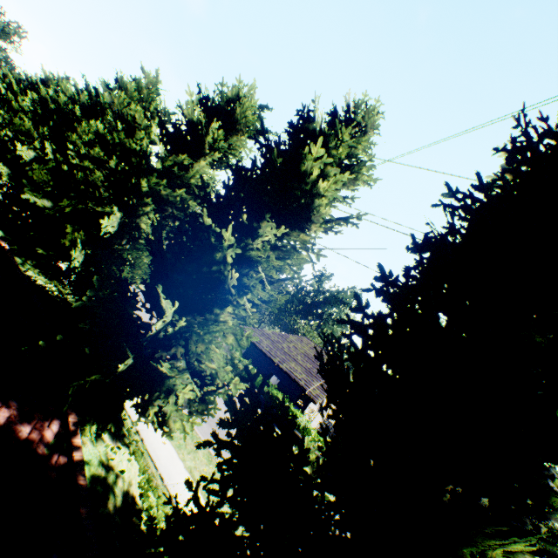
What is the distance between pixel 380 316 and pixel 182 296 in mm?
4561

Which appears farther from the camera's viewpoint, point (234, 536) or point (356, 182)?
point (356, 182)

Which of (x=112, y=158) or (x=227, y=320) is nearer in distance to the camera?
(x=227, y=320)

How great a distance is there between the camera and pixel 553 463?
2926mm

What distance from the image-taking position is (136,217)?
33.3ft

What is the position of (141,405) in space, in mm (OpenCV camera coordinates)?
(-2769, 2558, 5625)

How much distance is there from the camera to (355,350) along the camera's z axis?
4.45 m

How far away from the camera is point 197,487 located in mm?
3689

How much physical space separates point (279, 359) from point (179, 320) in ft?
74.5

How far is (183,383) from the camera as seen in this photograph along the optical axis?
544 cm

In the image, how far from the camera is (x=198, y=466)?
27.4 feet

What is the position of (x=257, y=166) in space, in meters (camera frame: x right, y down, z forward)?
(-0.57, -3.01, 7.49)

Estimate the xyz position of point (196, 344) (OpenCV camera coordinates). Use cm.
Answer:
(-159, 127, 539)

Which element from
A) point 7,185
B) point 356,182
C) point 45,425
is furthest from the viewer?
point 7,185

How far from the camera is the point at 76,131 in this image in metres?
16.4

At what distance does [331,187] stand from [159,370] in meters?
5.41

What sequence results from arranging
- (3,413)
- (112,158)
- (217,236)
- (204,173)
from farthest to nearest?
(112,158) > (204,173) > (217,236) > (3,413)

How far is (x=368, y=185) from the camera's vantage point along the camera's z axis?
8.51 m

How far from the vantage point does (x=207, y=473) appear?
842 centimetres

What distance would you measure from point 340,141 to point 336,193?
1757 millimetres

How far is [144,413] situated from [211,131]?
9169 millimetres

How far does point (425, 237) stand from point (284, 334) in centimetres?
2749

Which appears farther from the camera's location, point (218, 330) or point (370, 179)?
point (370, 179)
